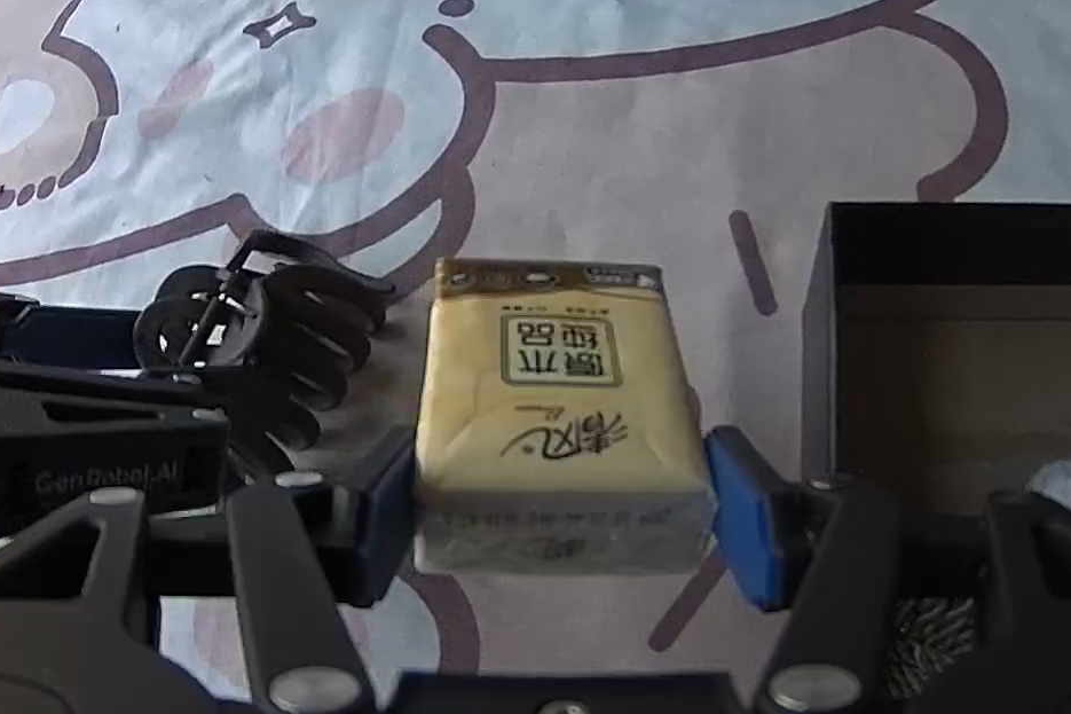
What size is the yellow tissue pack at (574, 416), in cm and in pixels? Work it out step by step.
Actual size ≈ 4.4 cm
Edges: (419, 416), (693, 416)
Size in pixels = 693 − 419 = 274 px
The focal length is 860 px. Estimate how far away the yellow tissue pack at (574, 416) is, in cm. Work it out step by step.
Distance from the camera = focal length × actual size / size in pixels = 860 × 4.4 / 274 = 13.8 cm
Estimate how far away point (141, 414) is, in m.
0.15
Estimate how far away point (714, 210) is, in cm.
27.5
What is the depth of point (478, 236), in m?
0.29
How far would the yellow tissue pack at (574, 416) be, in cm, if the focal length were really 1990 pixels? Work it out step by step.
Distance from the camera = focal length × actual size / size in pixels = 1990 × 4.4 / 274 = 32.0 cm
